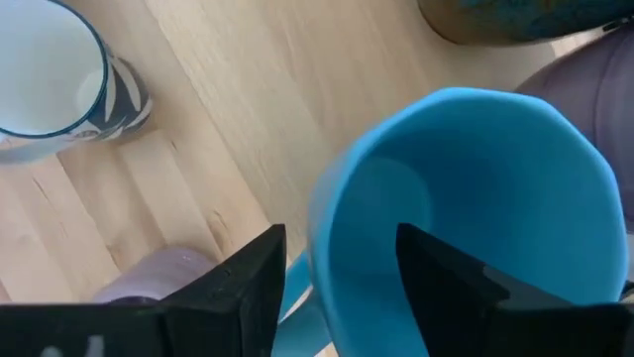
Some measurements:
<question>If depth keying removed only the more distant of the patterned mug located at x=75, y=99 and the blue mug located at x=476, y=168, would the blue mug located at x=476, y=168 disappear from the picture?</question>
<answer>No</answer>
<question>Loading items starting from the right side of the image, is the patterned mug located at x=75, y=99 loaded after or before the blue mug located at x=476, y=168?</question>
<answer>After</answer>
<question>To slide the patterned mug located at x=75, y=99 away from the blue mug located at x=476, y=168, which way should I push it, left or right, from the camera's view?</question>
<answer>Left</answer>
